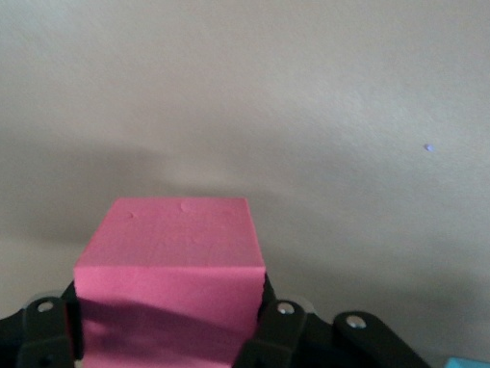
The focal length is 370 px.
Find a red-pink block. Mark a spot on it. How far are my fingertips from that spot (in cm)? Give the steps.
Where the fingertips would meet: pixel (176, 284), depth: about 16.4 cm
Red-pink block: pixel (169, 271), depth: about 11.3 cm
Ahead = object depth - fingertip depth = 11.3 - 16.4 = -5.1 cm
Right of the fingertips: about 0.1 cm
Down from the fingertips: about -2.3 cm
Distance = sqrt(ahead^2 + right^2 + down^2) = sqrt((-5.1)^2 + 0.1^2 + (-2.3)^2) = 5.6 cm
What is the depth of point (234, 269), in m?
0.11
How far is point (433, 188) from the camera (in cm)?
25.5
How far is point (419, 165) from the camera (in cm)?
25.1
